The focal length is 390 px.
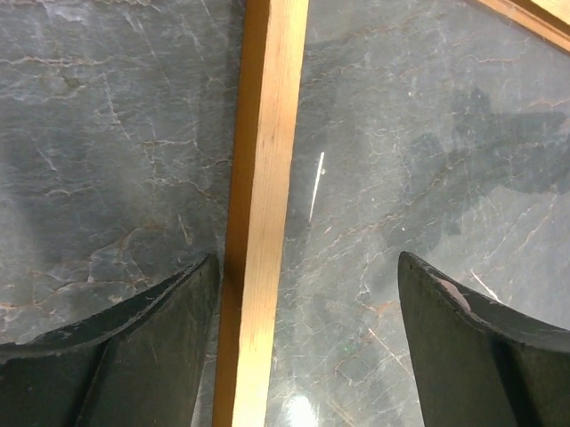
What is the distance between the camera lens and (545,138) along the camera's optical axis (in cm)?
26.1

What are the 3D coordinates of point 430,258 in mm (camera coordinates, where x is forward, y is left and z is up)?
(222, -86, -27)

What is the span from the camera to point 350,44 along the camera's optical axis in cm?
16.8

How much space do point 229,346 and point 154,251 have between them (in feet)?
0.155

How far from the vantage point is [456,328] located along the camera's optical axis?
86 millimetres

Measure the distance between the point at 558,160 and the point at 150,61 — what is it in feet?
0.959

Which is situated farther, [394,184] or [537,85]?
[537,85]

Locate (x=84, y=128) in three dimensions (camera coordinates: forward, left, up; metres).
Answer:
(0.126, 0.063, 0.027)

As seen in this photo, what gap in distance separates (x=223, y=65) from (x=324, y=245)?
0.294 feet

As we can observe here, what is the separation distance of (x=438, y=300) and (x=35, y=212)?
12.2 centimetres

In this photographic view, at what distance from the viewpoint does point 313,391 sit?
19.4 centimetres

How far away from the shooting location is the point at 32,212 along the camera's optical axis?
0.404ft

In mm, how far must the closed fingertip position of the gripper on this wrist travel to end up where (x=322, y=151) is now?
52

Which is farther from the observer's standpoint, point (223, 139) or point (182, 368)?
point (223, 139)

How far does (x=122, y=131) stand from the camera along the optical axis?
0.131 meters

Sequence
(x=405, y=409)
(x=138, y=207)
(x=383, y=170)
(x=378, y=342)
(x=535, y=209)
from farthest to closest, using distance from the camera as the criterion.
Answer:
(x=535, y=209) → (x=405, y=409) → (x=378, y=342) → (x=383, y=170) → (x=138, y=207)

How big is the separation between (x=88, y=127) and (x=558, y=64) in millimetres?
292

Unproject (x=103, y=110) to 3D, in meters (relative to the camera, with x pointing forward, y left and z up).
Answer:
(0.127, 0.058, 0.033)

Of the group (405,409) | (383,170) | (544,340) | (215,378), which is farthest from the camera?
(405,409)

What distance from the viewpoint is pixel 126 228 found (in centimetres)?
13.7

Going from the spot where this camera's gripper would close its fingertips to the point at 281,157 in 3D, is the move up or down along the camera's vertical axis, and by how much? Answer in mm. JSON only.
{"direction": "up", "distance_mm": 39}

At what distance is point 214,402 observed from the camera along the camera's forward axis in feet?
0.549

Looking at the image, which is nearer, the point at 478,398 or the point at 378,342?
the point at 478,398

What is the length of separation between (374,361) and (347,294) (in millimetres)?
50

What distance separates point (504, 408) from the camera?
0.213 feet

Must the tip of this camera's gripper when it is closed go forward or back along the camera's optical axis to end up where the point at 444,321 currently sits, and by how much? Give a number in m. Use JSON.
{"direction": "back", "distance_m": 0.055}

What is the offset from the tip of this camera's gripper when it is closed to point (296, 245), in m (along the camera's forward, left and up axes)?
(0.024, 0.003, 0.005)
